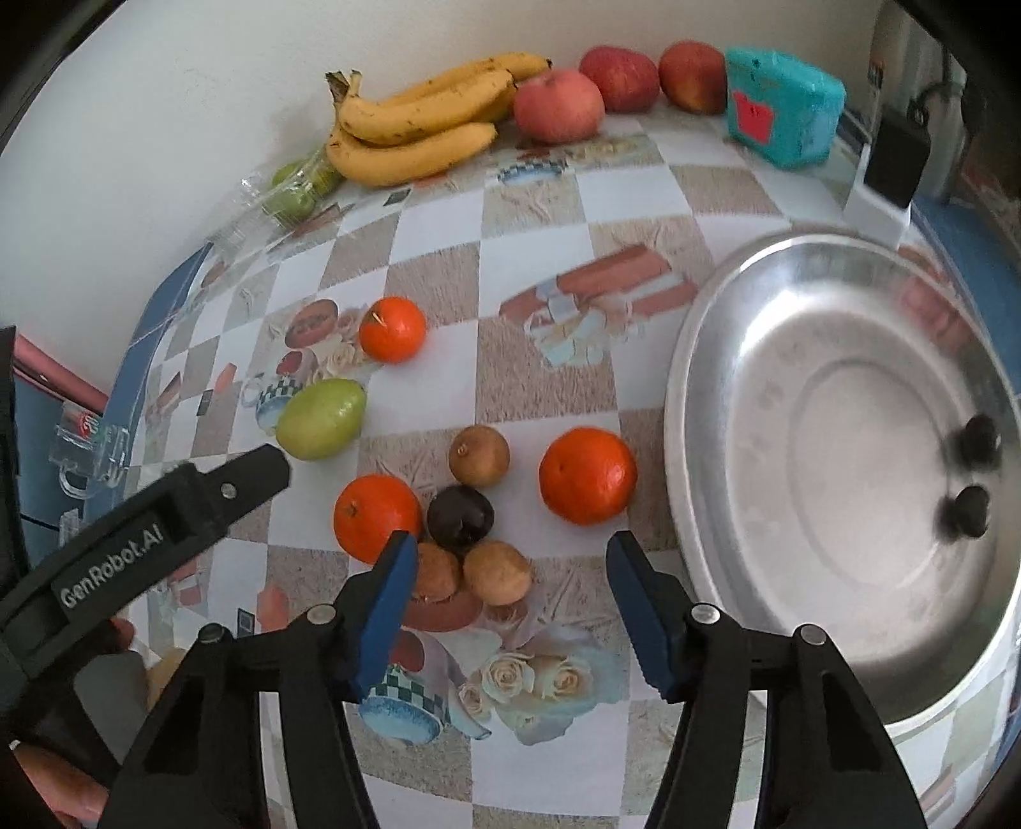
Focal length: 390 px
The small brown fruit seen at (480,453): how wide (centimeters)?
About 2.5 cm.
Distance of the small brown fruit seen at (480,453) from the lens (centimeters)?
About 15.4 cm.
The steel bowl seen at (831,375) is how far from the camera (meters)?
About 0.141 m.
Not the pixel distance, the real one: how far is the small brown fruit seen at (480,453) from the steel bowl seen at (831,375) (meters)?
About 0.172 m.
